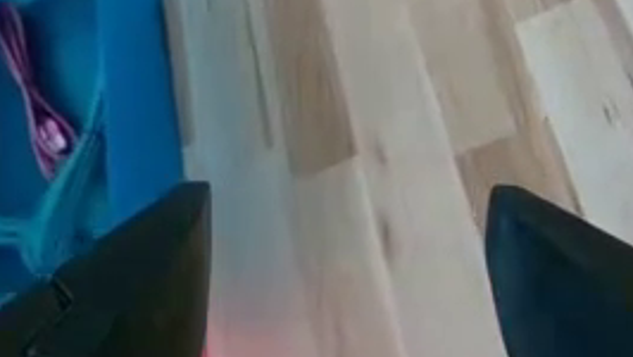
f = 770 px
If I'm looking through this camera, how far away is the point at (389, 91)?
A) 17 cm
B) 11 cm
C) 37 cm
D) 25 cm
C)
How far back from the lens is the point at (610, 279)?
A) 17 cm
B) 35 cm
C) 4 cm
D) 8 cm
D)
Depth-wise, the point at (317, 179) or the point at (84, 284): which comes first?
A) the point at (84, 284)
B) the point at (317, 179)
A)
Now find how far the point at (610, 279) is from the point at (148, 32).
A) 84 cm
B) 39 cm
B)
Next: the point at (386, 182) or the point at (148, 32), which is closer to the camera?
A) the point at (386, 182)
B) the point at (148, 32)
A)
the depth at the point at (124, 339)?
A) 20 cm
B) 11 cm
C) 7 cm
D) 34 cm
C)
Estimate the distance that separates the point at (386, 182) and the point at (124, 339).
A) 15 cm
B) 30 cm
B)
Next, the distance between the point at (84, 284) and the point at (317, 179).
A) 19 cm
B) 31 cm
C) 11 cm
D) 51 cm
B)
